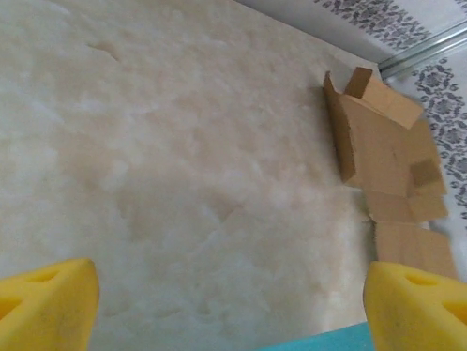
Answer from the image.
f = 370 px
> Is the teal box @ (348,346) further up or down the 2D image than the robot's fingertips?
Down
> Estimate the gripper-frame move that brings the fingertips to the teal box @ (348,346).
Right 0.057 m, down 0.095 m, forward 0.048 m
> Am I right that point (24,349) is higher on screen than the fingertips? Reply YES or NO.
NO
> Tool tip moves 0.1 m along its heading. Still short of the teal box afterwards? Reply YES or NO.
NO
